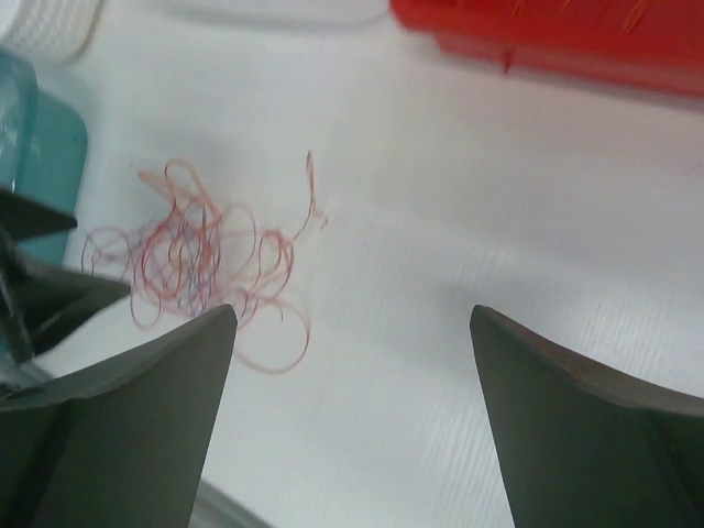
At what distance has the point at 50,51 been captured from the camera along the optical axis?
0.47m

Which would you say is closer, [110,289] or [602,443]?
[602,443]

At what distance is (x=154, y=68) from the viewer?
0.48 metres

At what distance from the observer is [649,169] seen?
0.978 feet

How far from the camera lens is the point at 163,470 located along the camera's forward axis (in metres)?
0.10

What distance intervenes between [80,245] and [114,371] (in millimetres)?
509

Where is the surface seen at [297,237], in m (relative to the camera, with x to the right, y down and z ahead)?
(-0.058, -0.027, 0.398)

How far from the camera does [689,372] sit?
0.28 metres

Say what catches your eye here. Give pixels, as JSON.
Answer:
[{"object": "cables", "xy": [198, 259]}]

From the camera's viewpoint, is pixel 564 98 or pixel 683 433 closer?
pixel 683 433

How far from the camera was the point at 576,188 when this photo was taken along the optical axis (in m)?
0.31

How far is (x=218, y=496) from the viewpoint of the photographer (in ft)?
1.37

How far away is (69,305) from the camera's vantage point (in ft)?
0.93

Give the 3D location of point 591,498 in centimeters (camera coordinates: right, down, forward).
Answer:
(4.1, 4.2, 7.7)

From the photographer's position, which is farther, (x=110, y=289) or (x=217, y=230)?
(x=217, y=230)

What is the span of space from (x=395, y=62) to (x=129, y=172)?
322mm

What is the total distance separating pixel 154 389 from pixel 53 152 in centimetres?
49.4

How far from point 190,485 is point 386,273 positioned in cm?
26.5
